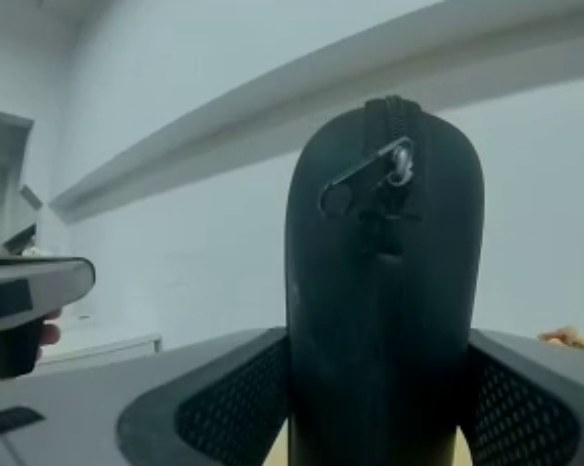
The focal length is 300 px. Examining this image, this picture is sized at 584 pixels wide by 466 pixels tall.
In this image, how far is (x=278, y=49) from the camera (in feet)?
2.19

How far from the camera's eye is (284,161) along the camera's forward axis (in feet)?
2.78

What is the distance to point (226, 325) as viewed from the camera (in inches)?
40.51

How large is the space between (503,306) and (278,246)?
580mm

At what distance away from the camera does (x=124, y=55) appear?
132.3 centimetres

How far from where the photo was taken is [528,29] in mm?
419

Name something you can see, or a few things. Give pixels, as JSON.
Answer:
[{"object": "black case", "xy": [384, 274]}]

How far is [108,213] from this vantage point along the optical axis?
5.507 ft

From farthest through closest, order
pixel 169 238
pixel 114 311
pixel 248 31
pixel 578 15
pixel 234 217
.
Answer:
pixel 114 311 → pixel 169 238 → pixel 234 217 → pixel 248 31 → pixel 578 15

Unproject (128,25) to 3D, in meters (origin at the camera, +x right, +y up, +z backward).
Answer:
(-0.921, 1.026, -1.362)

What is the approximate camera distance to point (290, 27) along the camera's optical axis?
646mm

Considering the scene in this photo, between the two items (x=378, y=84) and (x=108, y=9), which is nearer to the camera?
(x=378, y=84)

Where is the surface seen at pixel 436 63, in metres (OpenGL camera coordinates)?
(0.314, 0.378, -0.562)

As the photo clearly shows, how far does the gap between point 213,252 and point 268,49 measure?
2.152 feet

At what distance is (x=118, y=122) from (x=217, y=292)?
86.9 cm

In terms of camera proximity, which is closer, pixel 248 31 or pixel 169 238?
pixel 248 31

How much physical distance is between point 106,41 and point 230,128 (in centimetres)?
135.8

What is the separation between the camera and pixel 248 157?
37.11 inches
